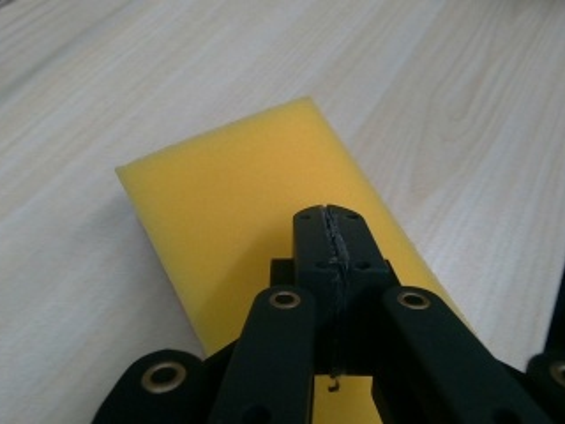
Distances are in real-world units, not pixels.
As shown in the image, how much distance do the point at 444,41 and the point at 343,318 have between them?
0.613ft

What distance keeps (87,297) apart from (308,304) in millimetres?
89

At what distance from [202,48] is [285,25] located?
0.045 metres

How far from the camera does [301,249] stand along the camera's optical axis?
3.34 inches

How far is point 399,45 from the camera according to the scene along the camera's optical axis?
198 mm

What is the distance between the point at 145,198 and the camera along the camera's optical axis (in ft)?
0.377

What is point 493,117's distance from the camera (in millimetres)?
188

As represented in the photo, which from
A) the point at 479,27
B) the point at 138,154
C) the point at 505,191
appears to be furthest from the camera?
the point at 479,27

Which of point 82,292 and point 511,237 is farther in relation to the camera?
point 511,237

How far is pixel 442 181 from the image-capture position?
16.8cm

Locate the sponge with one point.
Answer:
(244, 177)

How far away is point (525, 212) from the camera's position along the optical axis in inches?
6.61

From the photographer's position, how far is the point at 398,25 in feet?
0.669

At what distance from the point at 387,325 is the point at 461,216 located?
0.111 meters

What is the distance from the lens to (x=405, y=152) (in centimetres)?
17.0

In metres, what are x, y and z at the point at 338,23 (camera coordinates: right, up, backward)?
(0.029, 0.097, -0.197)

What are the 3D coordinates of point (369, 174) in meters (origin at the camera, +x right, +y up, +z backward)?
(0.037, 0.016, -0.163)

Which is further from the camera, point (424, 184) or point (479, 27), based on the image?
point (479, 27)
